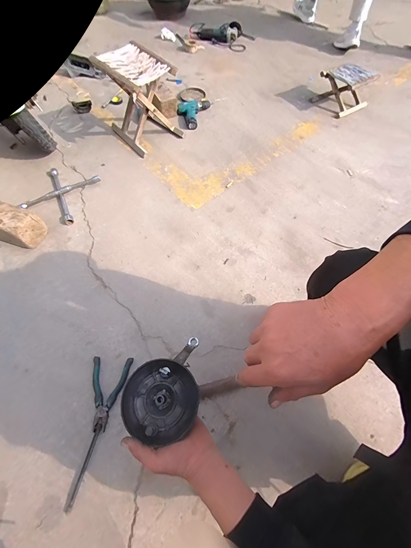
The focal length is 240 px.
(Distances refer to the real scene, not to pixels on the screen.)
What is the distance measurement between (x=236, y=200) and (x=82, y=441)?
3.138ft

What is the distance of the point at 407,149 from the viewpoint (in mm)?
1166

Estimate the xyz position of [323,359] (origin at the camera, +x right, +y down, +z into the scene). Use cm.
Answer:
(10.3, 7.5, 20.7)

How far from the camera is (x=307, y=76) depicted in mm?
1446

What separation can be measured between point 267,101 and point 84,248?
1.253 metres

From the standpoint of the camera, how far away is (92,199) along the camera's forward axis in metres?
1.003

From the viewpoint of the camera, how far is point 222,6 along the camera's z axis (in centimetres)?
183.3

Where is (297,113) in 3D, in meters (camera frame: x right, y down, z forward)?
(0.494, -0.863, 1.275)

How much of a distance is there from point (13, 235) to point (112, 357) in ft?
1.852

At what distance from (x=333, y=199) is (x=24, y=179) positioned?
1.338 metres

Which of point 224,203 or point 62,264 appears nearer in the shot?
point 62,264

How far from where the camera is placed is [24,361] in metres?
0.707

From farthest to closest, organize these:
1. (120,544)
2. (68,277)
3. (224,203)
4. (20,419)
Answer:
1. (224,203)
2. (68,277)
3. (20,419)
4. (120,544)

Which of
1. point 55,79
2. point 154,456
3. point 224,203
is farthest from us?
point 55,79

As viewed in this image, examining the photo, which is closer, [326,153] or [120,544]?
[120,544]

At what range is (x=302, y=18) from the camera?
1734mm

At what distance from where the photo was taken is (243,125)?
1.218 m

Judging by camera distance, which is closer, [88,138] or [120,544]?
[120,544]

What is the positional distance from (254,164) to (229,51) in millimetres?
1087

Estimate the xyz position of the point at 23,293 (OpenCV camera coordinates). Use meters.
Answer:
(-0.629, 0.068, 0.820)

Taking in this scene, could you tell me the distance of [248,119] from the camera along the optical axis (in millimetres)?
1234

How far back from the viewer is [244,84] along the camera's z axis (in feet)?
4.569

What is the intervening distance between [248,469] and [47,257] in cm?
93.6
